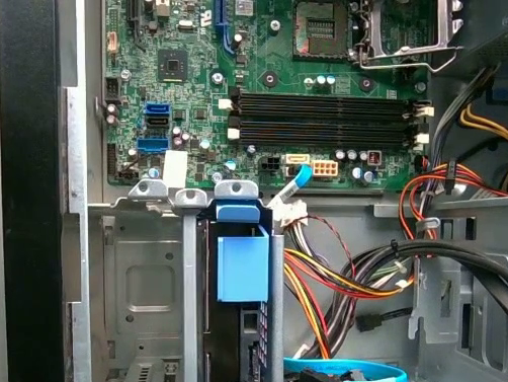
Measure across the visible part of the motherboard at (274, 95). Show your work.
Real size: about 24.7 cm
Edges: (104, 95), (426, 95)
Size in the image = 426 - 104 = 322 px
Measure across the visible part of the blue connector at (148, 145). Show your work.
Real size: about 2.3 cm
Edges: (137, 145), (168, 145)
Size in the image = 168 - 137 = 31 px
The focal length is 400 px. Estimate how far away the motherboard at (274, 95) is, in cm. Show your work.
Depth = focal length * real size / size in the image = 400 * 24.7 / 322 = 30.7 cm
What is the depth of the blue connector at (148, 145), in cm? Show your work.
Depth = focal length * real size / size in the image = 400 * 2.3 / 31 = 29.7 cm
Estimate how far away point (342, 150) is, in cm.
30.6
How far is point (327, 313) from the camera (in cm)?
29.6
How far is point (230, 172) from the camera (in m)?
0.30
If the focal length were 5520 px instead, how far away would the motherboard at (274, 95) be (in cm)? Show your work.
Depth = focal length * real size / size in the image = 5520 * 24.7 / 322 = 423.4 cm
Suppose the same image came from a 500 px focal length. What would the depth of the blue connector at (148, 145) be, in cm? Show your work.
Depth = focal length * real size / size in the image = 500 * 2.3 / 31 = 37.1 cm
